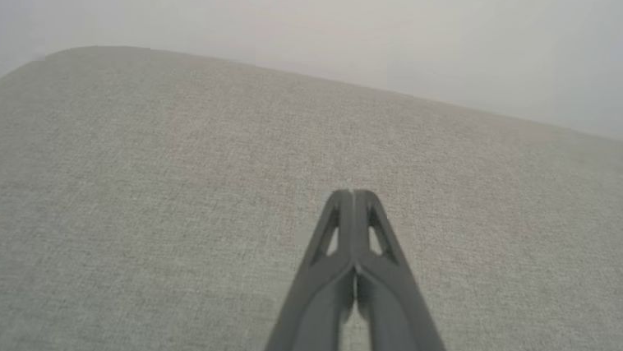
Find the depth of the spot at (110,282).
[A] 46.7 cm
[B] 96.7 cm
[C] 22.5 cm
[C] 22.5 cm
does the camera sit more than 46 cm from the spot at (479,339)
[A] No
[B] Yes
[A] No
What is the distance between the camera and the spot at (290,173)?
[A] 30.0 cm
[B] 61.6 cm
[A] 30.0 cm
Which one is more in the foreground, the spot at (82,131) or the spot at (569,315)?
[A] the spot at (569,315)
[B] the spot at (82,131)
[A] the spot at (569,315)
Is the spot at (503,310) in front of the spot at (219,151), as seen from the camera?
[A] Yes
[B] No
[A] Yes
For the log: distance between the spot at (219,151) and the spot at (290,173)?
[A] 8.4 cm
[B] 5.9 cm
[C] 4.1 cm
[B] 5.9 cm
